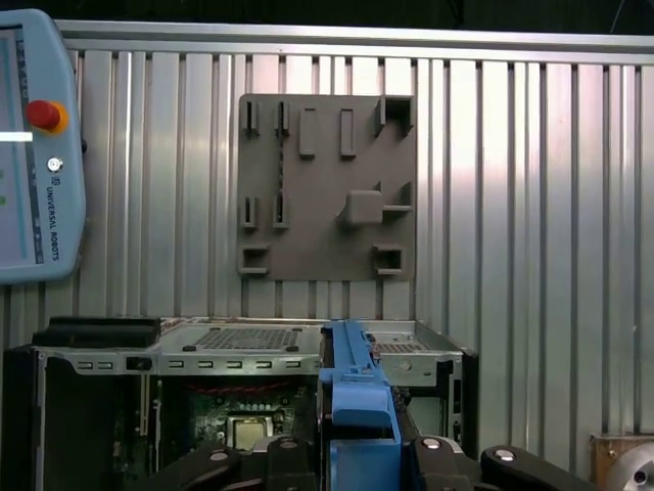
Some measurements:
If some code reports x(the grey holder block located at (x=328, y=161)) > x(the red button located at (x=42, y=113)) for this photo, which way across the image, left or right, does its x-axis run?
A) right B) left
A
Seen from the camera, which direction should I sweep my arm to get from the red button located at (x=42, y=113) over to the grey holder block located at (x=328, y=161): left or right?
A) right B) left
A
